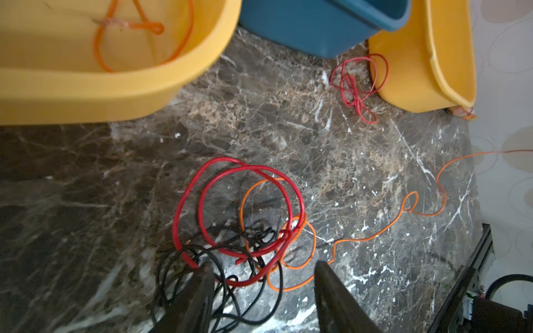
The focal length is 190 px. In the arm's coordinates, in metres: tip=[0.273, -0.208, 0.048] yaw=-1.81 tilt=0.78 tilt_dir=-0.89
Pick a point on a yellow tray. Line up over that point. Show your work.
Yellow tray: pixel (56, 87)
Going straight down, the gripper lands at: (235, 255)
Gap right in the picture ~ -0.070 m
Gap up in the picture ~ 0.060 m
Picture right, in the arm's axes = (cos(yaw), sin(yaw)) = (cos(-1.81), sin(-1.81)) = (-0.237, -0.972)
Picture up, in the arm's axes = (-sin(yaw), cos(yaw)) = (0.972, -0.237)
Move = gap right * picture right + gap up * picture up = -0.070 * (-0.237, -0.972) + 0.060 * (0.972, -0.237) = (0.075, 0.054) m
Target = tip + move = (0.273, -0.208) + (0.075, 0.054) = (0.348, -0.154) m
Distance to move = sqrt(0.075**2 + 0.054**2) = 0.092 m
Lined up before the move (within 0.02 m)? 0.092 >= 0.02, so no
